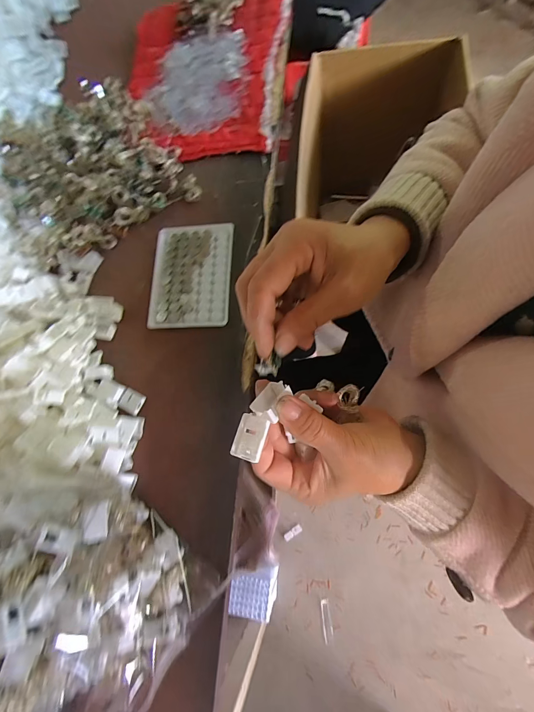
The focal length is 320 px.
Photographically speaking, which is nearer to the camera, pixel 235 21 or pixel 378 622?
pixel 235 21

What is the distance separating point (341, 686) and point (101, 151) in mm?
1263

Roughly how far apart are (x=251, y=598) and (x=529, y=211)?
919 mm

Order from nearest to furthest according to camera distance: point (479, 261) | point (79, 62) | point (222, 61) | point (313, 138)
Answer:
point (479, 261)
point (222, 61)
point (79, 62)
point (313, 138)

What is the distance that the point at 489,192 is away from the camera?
211mm

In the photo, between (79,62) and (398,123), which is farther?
(398,123)

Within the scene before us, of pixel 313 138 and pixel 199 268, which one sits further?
pixel 313 138

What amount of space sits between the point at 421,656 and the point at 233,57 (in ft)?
4.26

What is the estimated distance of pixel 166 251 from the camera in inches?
15.46

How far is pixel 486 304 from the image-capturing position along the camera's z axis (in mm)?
203

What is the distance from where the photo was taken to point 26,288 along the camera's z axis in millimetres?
377

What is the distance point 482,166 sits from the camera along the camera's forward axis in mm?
208

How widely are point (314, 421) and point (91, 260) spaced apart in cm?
36.0

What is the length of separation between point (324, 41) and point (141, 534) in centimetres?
108.4

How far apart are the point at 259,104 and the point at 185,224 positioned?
0.644 feet

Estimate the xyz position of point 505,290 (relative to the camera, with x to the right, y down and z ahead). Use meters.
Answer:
(0.140, -0.039, 0.190)

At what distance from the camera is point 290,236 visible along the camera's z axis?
0.20 meters

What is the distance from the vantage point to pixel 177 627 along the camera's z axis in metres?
0.28

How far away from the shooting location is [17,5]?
53.5 centimetres

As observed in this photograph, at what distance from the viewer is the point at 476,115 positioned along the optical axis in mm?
280

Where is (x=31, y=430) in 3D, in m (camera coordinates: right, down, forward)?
(-0.220, 0.069, 0.302)

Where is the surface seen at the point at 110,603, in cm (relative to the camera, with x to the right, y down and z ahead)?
(-11.6, 18.5, 24.2)

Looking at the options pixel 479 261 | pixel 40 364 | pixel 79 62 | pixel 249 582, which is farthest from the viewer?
pixel 249 582
